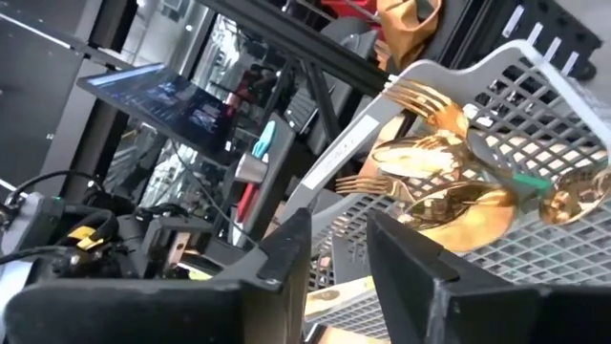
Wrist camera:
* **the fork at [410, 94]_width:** 18 millimeters
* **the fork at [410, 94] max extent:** 57 millimeters
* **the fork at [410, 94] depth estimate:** 208 millimeters
